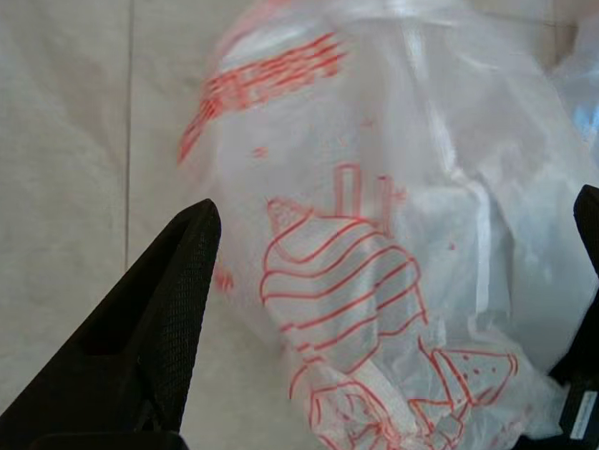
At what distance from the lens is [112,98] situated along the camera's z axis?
0.591m

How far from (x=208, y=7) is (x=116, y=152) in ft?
0.725

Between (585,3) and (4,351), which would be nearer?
(4,351)

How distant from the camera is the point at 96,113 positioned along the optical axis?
0.586m

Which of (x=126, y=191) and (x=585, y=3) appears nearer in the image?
(x=126, y=191)

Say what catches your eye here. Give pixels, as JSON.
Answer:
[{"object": "full bag", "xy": [367, 215]}]

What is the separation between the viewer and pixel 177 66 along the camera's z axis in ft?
1.995

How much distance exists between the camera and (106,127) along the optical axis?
58.6 cm

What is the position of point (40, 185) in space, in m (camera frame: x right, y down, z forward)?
(-0.291, -0.045, 0.570)

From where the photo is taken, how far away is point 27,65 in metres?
0.580

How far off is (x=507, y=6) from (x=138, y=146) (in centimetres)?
57.9

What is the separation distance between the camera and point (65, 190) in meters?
0.573

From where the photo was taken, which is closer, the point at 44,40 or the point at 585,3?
the point at 44,40

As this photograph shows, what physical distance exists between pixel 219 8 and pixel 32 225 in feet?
1.133

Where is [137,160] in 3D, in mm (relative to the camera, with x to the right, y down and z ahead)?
(-192, -77, 588)

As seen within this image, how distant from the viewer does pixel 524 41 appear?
693mm

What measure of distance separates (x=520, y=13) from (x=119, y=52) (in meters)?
0.583

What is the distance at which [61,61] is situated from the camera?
586mm
